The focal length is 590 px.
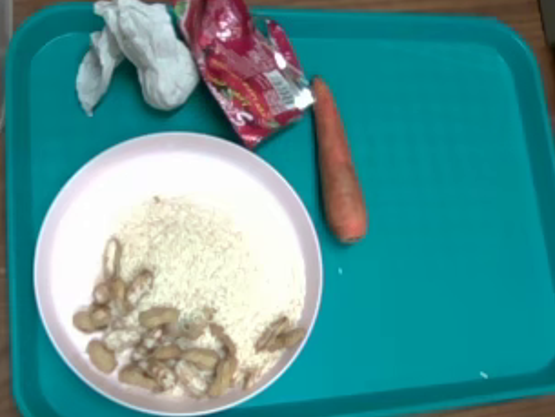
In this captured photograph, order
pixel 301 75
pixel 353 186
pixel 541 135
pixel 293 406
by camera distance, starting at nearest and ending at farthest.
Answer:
pixel 293 406
pixel 353 186
pixel 301 75
pixel 541 135

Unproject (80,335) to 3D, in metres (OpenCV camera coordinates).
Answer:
(-0.125, 0.081, 0.368)

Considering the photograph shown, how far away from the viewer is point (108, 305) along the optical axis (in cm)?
37.0

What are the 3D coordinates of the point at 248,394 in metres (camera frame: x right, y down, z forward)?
(-0.019, 0.118, 0.366)

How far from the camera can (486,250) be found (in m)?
0.46

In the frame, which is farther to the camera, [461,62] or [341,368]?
[461,62]

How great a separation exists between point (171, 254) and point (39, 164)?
0.11m

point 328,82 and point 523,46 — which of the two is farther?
point 523,46

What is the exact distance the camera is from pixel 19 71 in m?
0.40

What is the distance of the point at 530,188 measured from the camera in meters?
0.48

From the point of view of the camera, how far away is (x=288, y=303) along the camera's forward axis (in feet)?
1.32

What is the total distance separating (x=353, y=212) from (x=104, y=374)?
0.20 m

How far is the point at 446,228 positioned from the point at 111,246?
248mm

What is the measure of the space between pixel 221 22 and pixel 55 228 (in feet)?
0.61

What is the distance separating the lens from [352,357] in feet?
1.34

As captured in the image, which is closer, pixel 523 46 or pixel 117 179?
pixel 117 179

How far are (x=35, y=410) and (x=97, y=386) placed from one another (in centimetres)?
4.1

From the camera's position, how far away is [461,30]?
49.8 centimetres

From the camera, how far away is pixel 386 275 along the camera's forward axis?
0.43m

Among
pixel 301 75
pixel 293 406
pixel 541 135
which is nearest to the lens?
pixel 293 406

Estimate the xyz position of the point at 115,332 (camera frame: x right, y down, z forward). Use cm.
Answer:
(-10.3, 7.9, 36.9)

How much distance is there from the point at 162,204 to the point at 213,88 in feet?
0.28

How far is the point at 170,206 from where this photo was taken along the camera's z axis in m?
0.40
